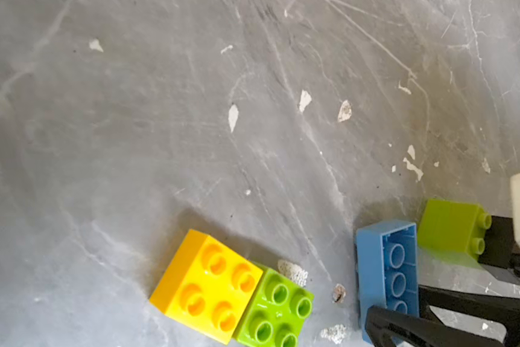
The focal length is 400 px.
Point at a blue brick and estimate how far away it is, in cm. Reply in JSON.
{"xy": [387, 241], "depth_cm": 22.9}
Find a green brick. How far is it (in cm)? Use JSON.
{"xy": [279, 309], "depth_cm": 18.3}
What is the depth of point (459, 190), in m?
0.31
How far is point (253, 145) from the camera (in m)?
0.19
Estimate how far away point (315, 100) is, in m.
0.22
